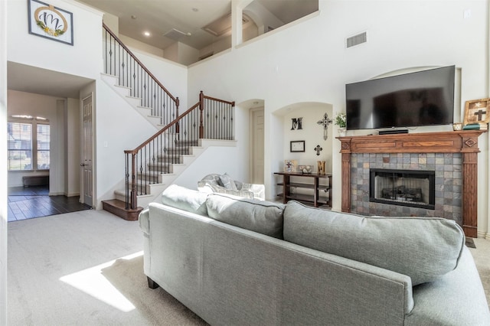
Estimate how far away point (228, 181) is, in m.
4.371
